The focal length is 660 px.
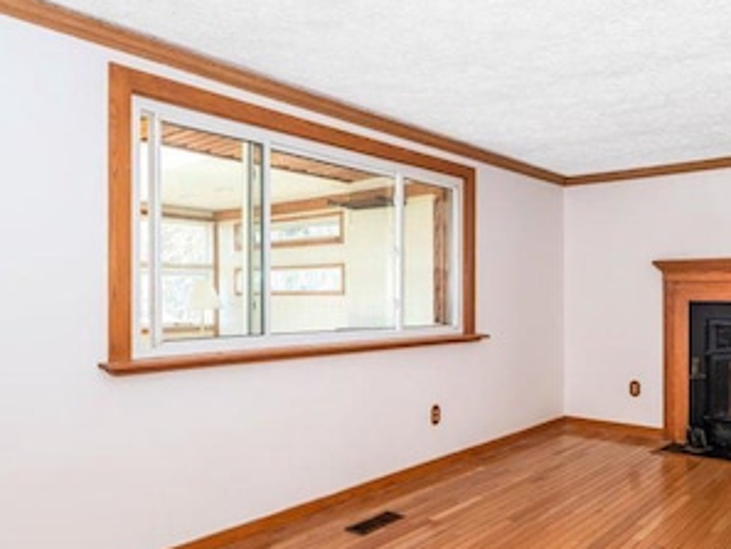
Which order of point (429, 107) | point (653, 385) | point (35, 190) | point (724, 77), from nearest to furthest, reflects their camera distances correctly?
point (35, 190) < point (724, 77) < point (429, 107) < point (653, 385)

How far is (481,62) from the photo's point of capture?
3114 millimetres

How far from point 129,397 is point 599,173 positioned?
13.9ft

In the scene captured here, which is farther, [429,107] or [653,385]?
[653,385]

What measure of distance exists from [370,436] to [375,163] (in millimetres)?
1721

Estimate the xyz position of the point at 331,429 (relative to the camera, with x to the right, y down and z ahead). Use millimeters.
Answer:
(-175, 896, 3776)

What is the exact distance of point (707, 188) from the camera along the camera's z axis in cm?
500

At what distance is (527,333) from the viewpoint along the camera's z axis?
5.40 meters

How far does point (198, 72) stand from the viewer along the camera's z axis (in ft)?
10.5

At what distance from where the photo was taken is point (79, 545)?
2.75m

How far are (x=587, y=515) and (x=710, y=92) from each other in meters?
2.39

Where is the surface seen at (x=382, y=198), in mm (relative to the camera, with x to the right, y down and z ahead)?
(149, -521, 4607)

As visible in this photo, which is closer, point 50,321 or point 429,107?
point 50,321

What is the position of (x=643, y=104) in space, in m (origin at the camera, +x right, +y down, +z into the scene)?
(1.60, -0.96, 3.65)

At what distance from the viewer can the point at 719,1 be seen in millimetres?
2371

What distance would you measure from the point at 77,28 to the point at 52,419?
5.08 ft

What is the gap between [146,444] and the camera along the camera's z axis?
296cm

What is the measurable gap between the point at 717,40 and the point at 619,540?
7.79ft

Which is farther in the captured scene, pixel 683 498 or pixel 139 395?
pixel 683 498

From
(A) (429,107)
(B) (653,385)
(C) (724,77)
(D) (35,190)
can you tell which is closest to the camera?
(D) (35,190)

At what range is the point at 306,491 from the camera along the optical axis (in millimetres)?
3617

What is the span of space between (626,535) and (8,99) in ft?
11.0

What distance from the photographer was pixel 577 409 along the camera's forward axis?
571 centimetres
